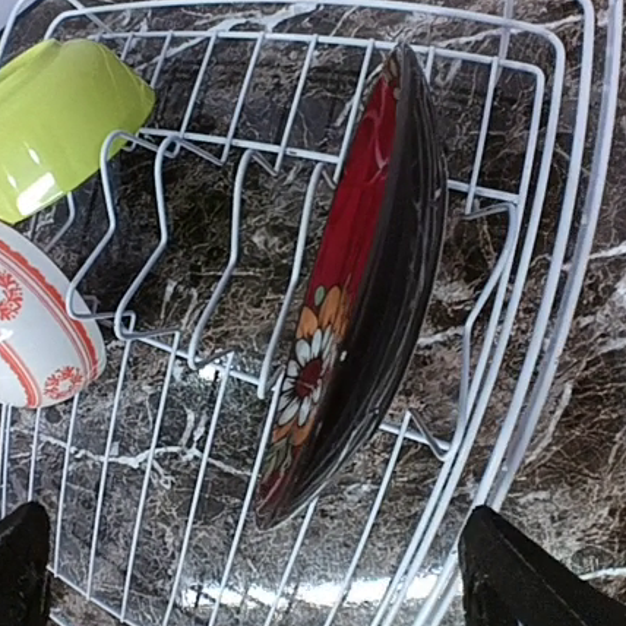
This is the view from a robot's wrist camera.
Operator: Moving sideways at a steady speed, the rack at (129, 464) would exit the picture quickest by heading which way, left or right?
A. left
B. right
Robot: A
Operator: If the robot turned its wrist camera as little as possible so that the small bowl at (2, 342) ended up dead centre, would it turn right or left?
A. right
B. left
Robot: B
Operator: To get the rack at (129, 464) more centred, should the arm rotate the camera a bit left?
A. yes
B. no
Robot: A
